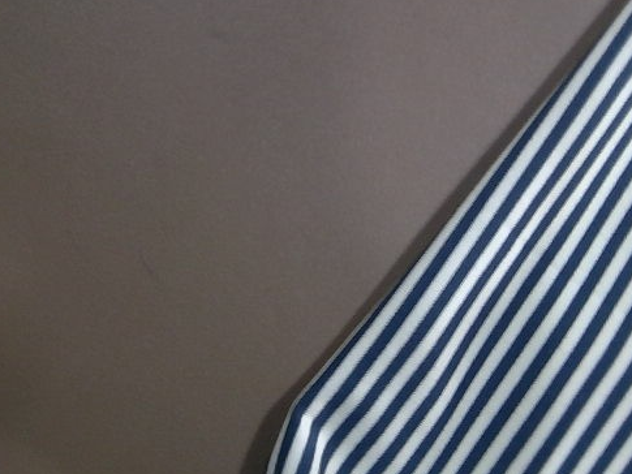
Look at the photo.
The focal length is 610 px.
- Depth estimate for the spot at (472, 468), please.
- 0.159 m
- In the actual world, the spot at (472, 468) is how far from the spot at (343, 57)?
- 0.114 m
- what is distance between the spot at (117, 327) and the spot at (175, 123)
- 0.057 m
